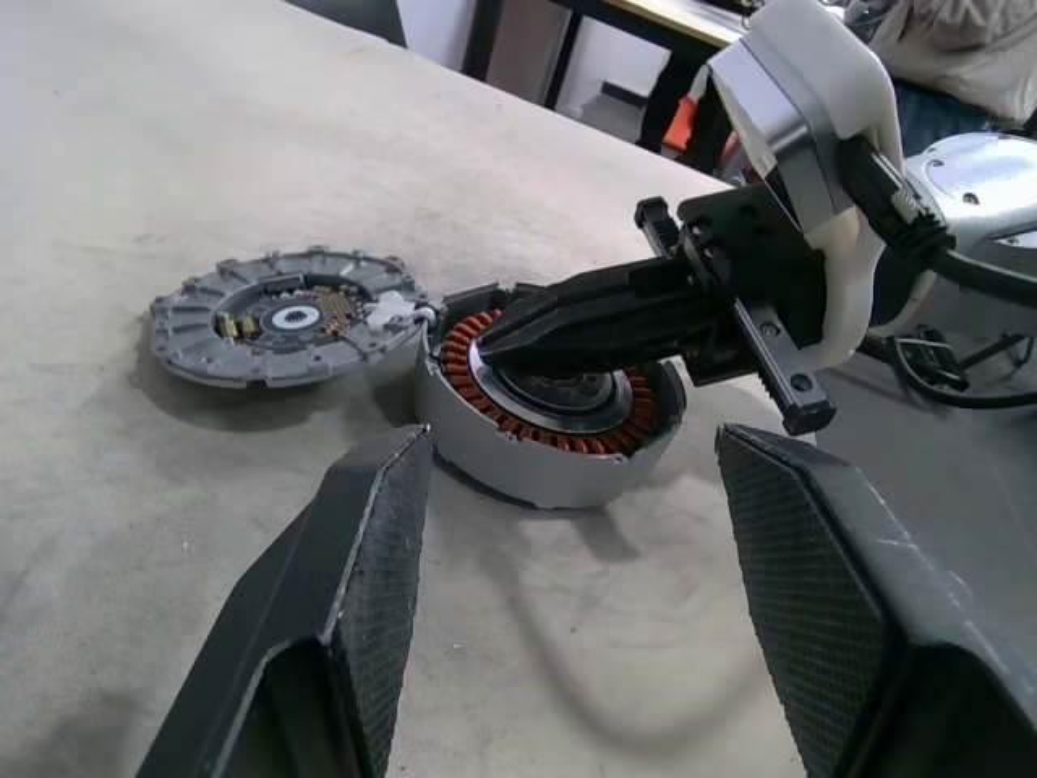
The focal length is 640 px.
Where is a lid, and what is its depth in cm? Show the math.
Position in the image: (279, 320)
Opposite edges: (151, 339), (427, 297)
Span in pixels = √((427 - 151)² + (339 - 297)²) = 279 px
Physical span ≈ 8.6 cm
Depth = focal length · physical span / span in pixels = 640 · 8.6 / 279 = 19.7 cm
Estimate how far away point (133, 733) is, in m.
0.121
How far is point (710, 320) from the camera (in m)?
0.196
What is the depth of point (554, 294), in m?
0.204
